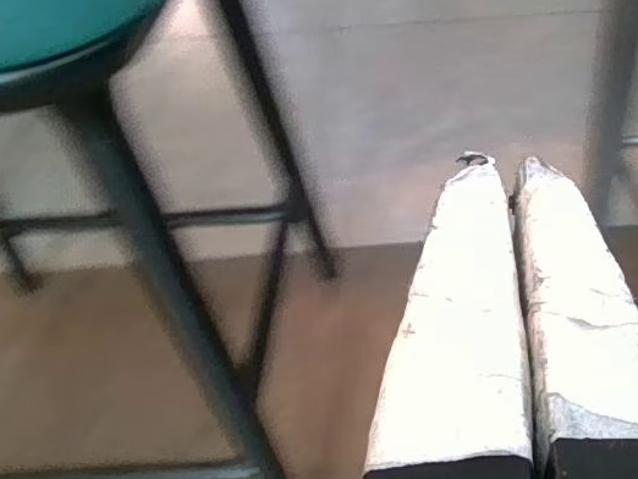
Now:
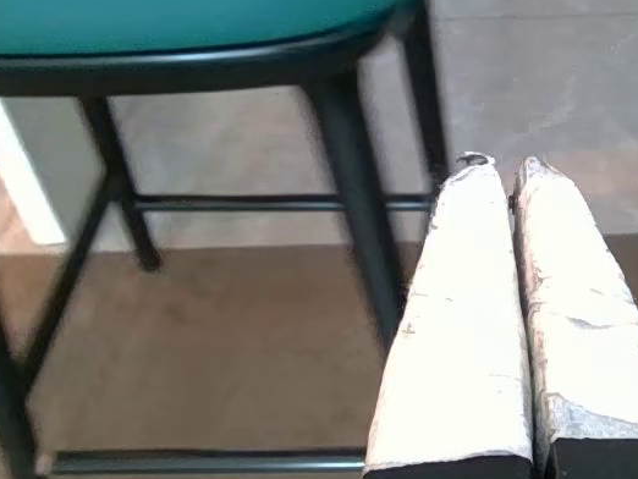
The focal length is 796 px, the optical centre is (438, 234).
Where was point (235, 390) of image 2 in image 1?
[103, 408]
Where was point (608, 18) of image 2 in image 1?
[504, 22]
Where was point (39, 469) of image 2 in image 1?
out of view
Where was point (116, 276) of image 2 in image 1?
out of view
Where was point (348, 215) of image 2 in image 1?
[123, 236]
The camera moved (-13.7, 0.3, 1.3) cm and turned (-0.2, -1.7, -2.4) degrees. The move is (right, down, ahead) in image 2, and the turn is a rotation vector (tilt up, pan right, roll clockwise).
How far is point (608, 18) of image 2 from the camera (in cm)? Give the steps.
In image 1: (504, 22)
Lens distortion: small
Corrected for the turn = (504, 22) rotated by (0.2, 1.7, 2.4) degrees = (537, 22)
Disparity in x = 537 - 608 = -71 px
Pixels from centre = 537 - 438 = 99 px
Depth = (focal length × move right - pixels from centre × move ahead) / disparity = (796 × (-13.7) - 99 × 1.3) / (-71) = (-10905.2 - 128.7) / (-71) = -11033.9 / (-71) = 155.4 cm
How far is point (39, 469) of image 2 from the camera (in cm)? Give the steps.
In image 1: out of view, so can't triangulate
Estimated depth ≈ 72.3 cm
